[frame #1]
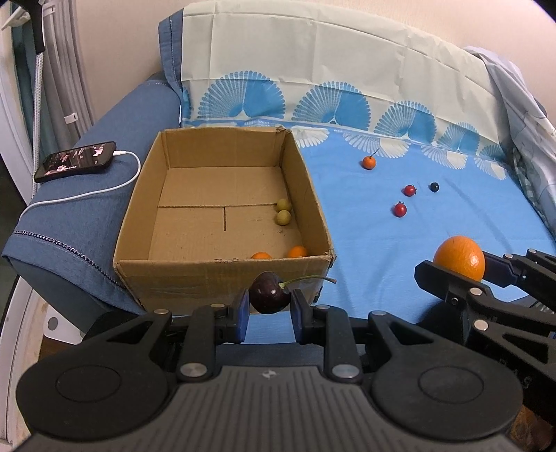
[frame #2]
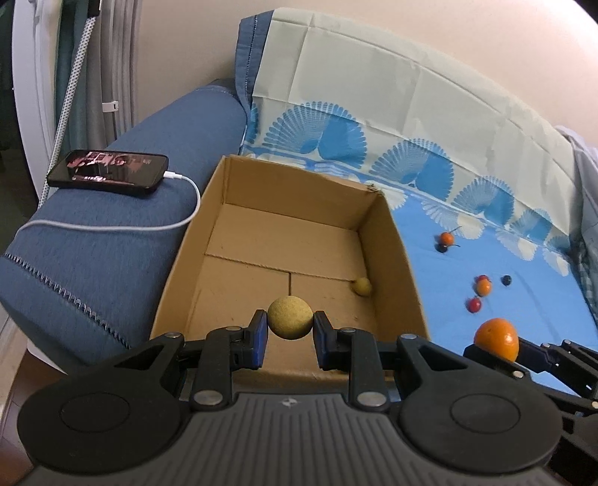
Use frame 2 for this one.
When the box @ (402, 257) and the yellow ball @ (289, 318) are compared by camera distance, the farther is the box.
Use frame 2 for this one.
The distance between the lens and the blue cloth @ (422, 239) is 24.4 inches.
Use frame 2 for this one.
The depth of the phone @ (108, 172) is 10.7 inches.
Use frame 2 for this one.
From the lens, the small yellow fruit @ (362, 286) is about 16.5 inches away.
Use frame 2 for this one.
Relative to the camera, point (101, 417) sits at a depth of 1.7 inches.
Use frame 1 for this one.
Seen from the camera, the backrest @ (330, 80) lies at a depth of 27.6 inches.
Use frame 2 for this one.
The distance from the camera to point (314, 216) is 20.4 inches.
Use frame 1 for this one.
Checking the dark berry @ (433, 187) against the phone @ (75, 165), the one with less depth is the phone.
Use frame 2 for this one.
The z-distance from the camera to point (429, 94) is 23.4 inches.
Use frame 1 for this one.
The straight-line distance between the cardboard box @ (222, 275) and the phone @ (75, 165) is 12.3 inches.
